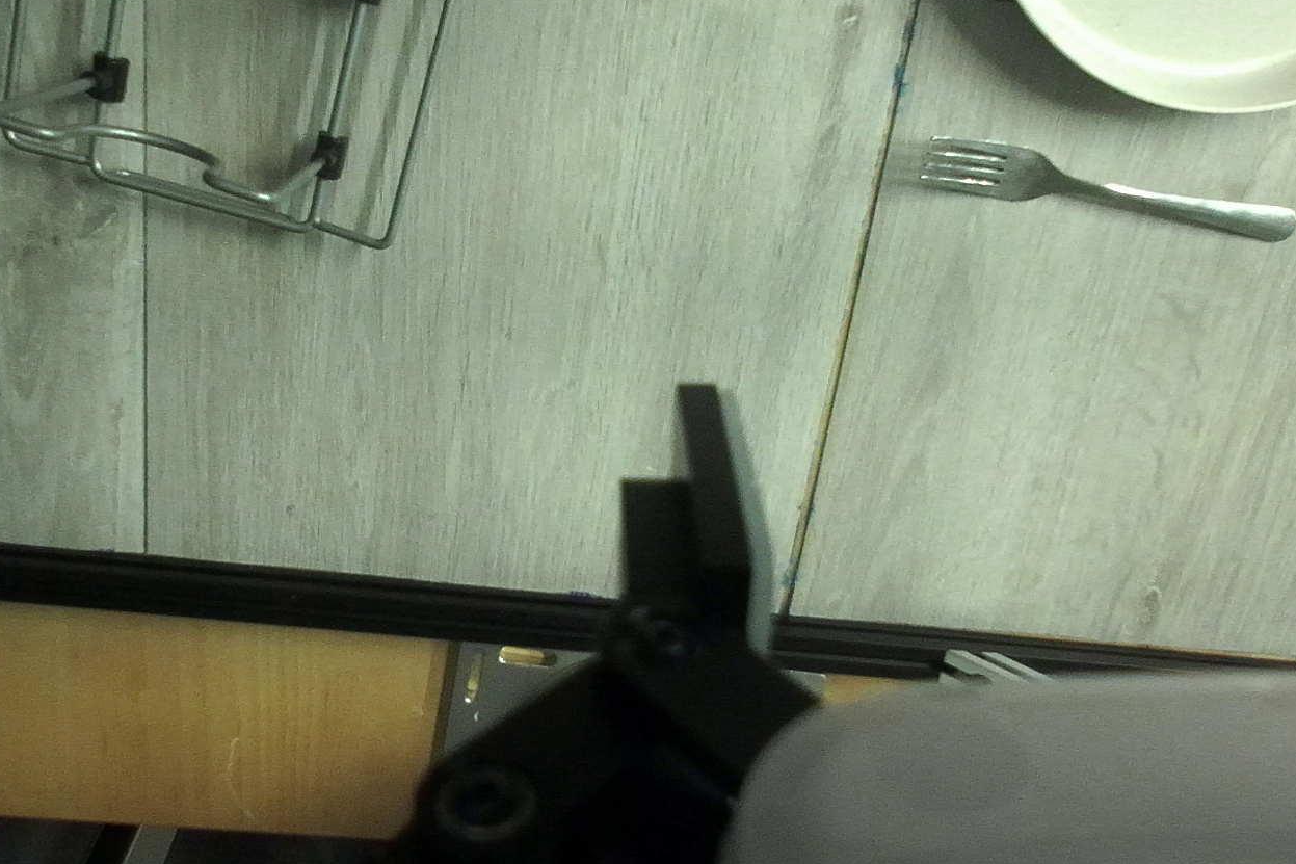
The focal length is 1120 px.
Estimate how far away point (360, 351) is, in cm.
49.9
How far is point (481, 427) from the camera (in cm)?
51.5
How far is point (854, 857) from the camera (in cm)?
7.0
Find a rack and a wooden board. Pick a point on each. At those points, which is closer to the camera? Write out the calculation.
Rack: at (68, 142), depth: about 45.9 cm
Wooden board: at (1135, 381), depth: about 52.4 cm
Comparison: 45.9 < 52.4
Answer: rack
